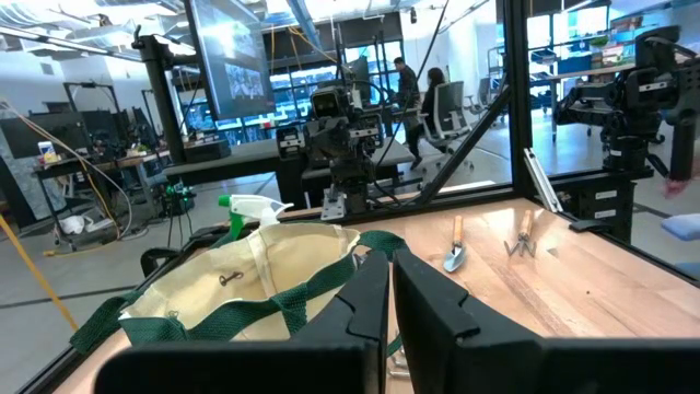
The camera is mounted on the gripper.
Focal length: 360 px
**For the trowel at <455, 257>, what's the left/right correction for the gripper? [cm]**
right by 14.0

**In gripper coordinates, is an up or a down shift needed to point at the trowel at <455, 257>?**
down

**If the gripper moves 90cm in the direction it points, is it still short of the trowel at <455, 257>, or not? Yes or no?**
No.

